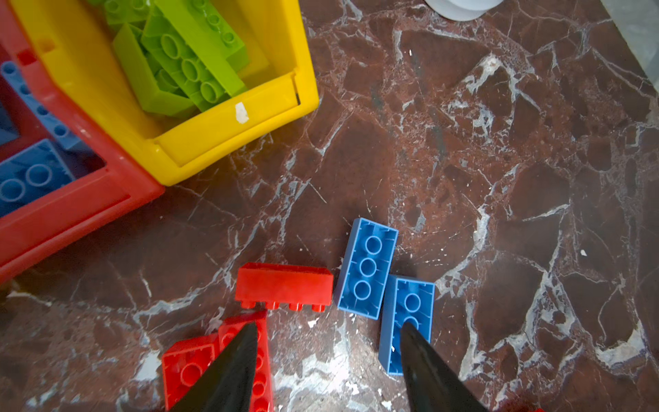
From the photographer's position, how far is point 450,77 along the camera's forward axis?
22.6 centimetres

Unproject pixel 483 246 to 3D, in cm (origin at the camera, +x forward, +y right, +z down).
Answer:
(21.4, 14.4, 3.6)

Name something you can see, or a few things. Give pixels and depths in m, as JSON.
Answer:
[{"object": "blue brick", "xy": [407, 310], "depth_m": 0.175}, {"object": "yellow bin", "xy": [228, 139], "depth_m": 0.154}]

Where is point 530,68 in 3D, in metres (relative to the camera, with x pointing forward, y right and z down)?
(0.242, 0.213, -0.134)

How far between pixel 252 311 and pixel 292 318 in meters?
0.031

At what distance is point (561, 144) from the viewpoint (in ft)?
0.781

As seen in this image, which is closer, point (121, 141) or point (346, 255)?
point (121, 141)

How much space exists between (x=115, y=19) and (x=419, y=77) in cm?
24.4

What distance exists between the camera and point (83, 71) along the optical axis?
0.357 feet

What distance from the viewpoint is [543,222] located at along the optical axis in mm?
226

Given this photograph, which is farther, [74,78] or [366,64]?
[366,64]

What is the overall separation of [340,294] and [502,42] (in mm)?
287

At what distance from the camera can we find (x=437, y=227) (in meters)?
0.209

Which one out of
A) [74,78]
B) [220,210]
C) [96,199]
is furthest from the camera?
[220,210]

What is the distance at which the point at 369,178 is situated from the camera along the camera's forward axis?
0.668 ft

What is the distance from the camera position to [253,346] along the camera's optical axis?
8.1 cm

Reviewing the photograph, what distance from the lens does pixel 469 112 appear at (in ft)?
0.739

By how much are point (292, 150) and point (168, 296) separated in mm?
141
